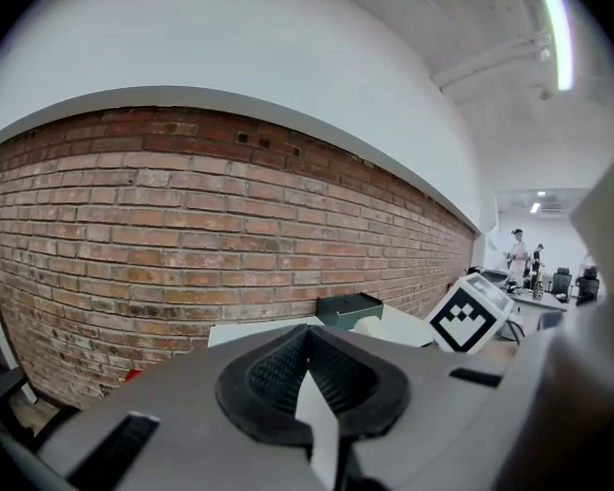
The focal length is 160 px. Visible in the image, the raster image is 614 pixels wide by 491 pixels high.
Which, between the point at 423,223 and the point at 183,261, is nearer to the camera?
the point at 183,261

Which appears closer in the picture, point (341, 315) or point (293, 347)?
point (293, 347)

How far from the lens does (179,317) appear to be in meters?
0.413

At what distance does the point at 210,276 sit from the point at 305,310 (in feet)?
1.217

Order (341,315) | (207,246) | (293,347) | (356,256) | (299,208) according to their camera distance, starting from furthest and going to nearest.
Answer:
(356,256)
(299,208)
(341,315)
(207,246)
(293,347)

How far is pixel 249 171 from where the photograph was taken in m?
0.483

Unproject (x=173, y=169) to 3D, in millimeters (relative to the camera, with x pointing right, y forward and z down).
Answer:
(-409, 380, -234)

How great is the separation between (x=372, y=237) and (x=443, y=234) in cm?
97.2

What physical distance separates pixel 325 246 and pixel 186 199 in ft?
1.662

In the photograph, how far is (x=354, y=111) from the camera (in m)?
0.482

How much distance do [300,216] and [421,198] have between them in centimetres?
91.0

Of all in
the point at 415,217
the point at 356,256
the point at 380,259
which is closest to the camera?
the point at 356,256

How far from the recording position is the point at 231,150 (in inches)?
17.73

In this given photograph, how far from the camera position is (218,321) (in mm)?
469

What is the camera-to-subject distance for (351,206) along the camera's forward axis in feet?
2.197

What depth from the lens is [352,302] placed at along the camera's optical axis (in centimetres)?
60.4

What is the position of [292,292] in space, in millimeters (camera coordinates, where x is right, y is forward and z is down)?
(-55, 576, 173)

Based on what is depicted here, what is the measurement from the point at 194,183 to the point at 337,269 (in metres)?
0.606

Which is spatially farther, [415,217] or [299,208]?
[415,217]

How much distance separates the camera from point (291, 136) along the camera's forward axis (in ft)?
1.744

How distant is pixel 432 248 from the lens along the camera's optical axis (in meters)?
1.050

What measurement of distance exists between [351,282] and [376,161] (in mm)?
556

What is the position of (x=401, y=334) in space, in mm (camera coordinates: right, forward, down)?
(348, 497, 330)
